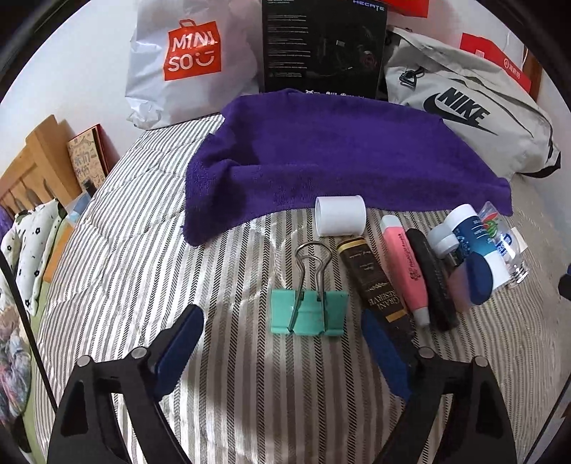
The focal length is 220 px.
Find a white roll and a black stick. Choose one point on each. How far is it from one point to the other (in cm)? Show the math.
White roll: at (341, 216), depth ≈ 13.7 cm
Black stick: at (432, 278), depth ≈ 12.1 cm
Gap across the image ≈ 7.5 cm
Depth gap = 13.7 - 12.1 = 1.6 cm
Distance = √(gap across the image² + depth gap²) = √(7.5² + 1.6²) = 7.7 cm
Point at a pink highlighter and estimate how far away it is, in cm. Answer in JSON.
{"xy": [405, 268], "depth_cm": 12.8}
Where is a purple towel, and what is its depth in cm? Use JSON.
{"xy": [339, 157], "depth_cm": 21.0}
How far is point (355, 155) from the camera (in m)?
0.215
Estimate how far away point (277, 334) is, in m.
0.119
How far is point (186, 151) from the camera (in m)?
0.238
